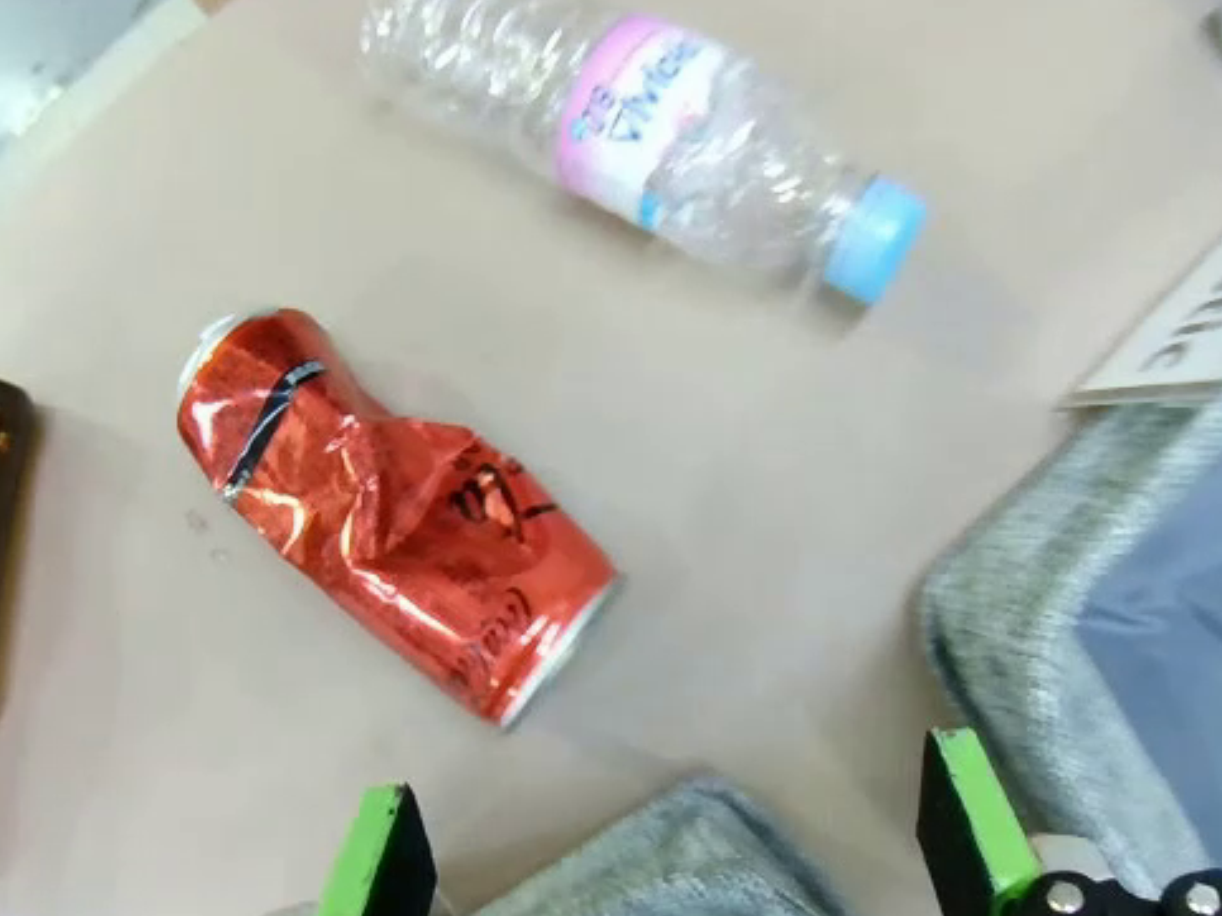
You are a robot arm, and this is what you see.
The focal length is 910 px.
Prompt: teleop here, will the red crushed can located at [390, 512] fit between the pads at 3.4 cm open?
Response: Nope

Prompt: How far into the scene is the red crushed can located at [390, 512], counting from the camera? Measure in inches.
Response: 8.5 in

